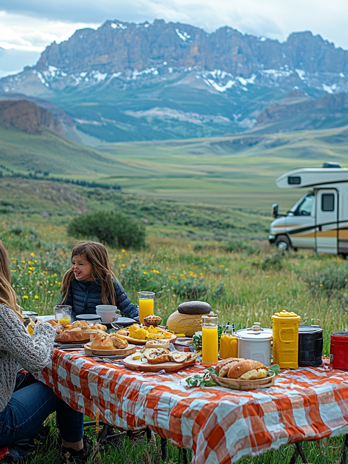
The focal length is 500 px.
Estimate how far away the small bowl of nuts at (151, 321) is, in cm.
338.3
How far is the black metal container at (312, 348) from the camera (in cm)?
255.3
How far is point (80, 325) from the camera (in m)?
3.235
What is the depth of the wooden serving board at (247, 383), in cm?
213.7
